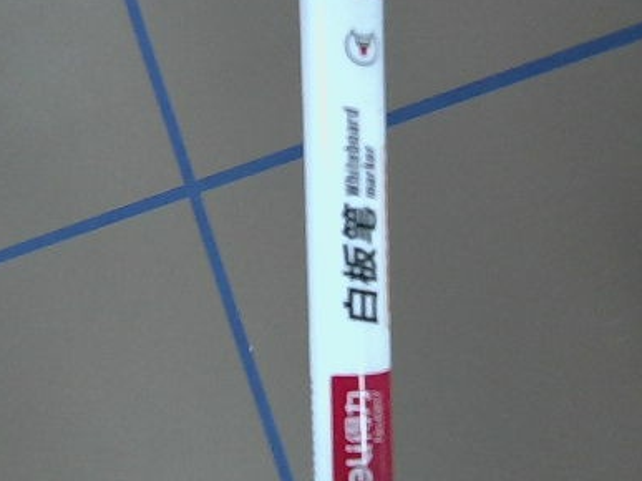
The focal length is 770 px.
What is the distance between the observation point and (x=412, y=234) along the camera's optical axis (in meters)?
0.532

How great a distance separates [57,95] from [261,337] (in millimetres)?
246

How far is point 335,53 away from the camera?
0.142m

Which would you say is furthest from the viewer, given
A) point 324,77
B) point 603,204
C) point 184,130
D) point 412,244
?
point 184,130

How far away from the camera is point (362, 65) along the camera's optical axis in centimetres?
14.3

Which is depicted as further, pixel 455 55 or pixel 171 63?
pixel 171 63

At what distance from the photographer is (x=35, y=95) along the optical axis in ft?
1.960

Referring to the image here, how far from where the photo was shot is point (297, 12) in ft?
1.768

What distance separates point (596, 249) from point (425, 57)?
0.169 meters

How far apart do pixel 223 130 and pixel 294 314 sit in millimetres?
144

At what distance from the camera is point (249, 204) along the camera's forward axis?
560 mm

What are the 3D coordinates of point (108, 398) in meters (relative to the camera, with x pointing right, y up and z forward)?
(-0.168, -0.125, 0.606)

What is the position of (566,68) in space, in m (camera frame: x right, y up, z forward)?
(0.157, 0.110, 0.496)

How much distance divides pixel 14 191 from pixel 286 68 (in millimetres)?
245

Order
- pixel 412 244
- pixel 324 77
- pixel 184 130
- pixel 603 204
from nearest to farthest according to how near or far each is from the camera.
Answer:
1. pixel 324 77
2. pixel 603 204
3. pixel 412 244
4. pixel 184 130

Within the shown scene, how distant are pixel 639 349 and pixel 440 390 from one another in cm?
13.2

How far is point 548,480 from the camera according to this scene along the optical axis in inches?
20.69

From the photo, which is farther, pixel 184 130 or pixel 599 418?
pixel 184 130

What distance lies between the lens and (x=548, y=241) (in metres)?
0.509

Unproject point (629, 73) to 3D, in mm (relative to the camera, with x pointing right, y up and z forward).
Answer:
(193, 105, 487)

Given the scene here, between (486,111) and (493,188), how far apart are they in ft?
0.166

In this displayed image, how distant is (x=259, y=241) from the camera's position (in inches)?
22.10
